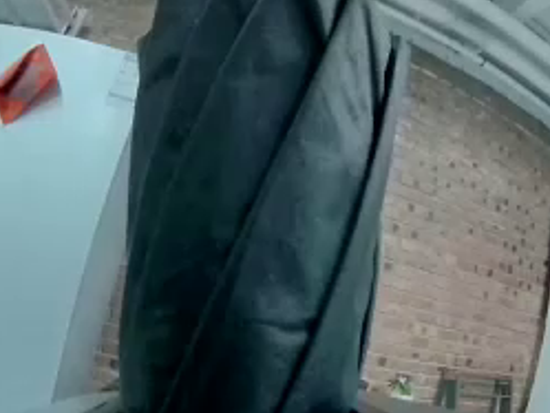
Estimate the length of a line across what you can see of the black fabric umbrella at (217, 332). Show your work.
True span: about 6.3 cm
Endpoints: (122, 323), (364, 346)
Span in pixels = sqrt((364 - 122)^2 + (346 - 323)^2) = 243 px
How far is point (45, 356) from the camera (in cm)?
59.4
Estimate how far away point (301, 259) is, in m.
0.073
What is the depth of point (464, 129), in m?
1.514
